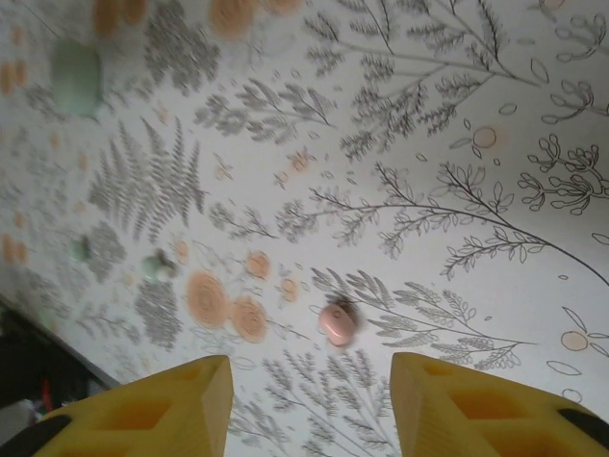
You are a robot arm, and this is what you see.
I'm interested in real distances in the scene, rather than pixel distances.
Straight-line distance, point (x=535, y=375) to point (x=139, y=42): 329 millimeters.
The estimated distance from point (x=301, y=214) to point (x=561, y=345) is 136 millimeters.
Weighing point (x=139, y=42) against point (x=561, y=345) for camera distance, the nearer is point (x=561, y=345).
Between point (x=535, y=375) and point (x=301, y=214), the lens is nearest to point (x=535, y=375).
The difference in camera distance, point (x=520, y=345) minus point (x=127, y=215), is -155 millimeters.
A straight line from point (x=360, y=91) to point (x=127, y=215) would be 223 millimeters long.
